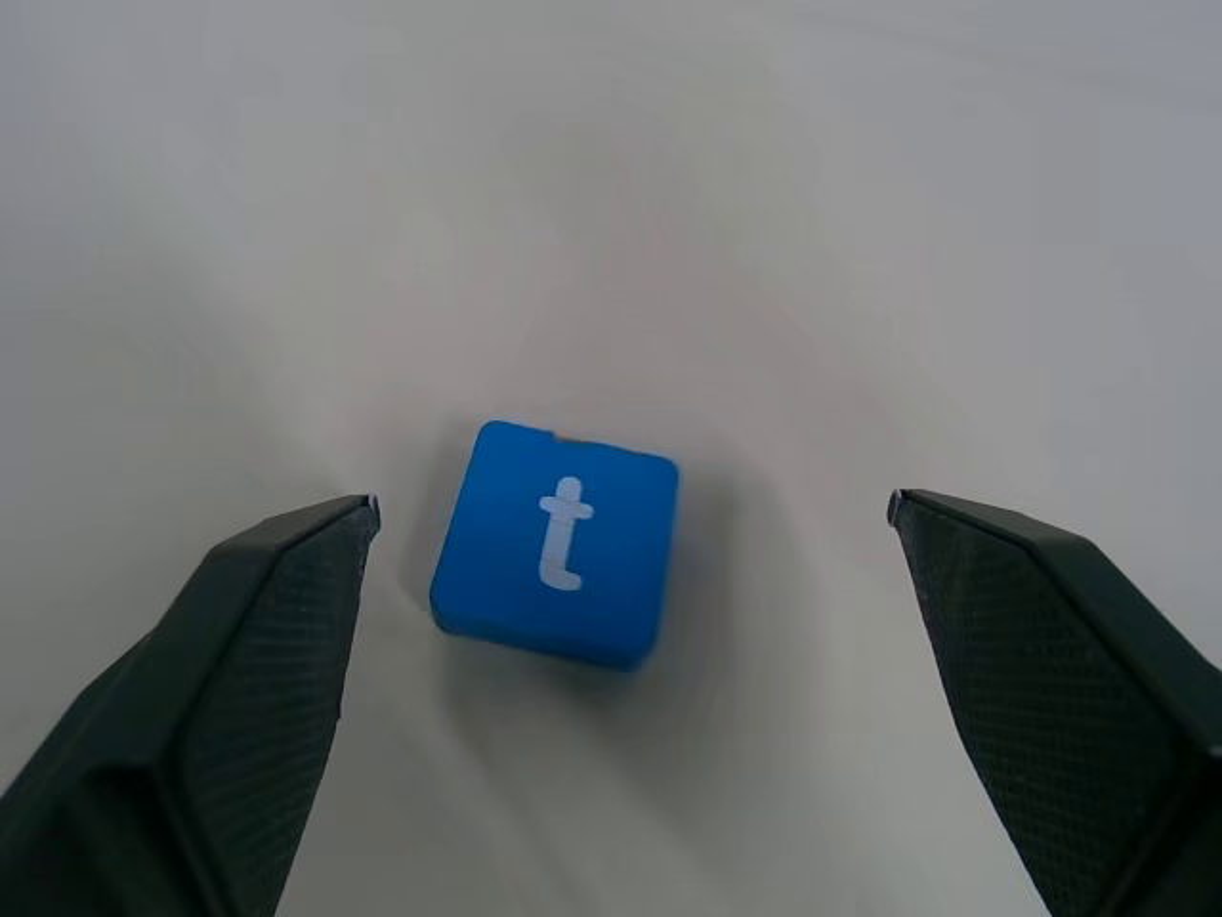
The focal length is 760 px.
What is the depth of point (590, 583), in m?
0.11
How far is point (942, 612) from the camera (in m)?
0.09
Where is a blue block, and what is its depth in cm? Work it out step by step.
Location: (554, 562)
Edge pixels: (451, 521), (666, 568)
Size in pixels = √((666 - 451)² + (568 - 521)²) = 220 px
True size ≈ 3.3 cm
Depth = focal length × true size / size in pixels = 760 × 3.3 / 220 = 11.4 cm
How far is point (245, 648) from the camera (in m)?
0.06
